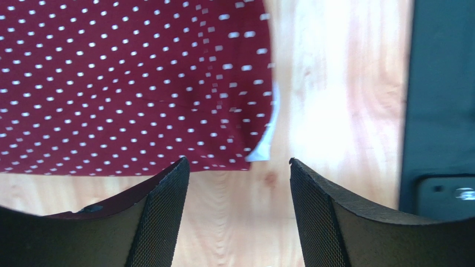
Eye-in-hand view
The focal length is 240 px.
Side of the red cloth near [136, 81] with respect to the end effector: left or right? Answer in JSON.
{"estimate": "left"}
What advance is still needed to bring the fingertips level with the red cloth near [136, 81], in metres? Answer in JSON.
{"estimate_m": 0.083}
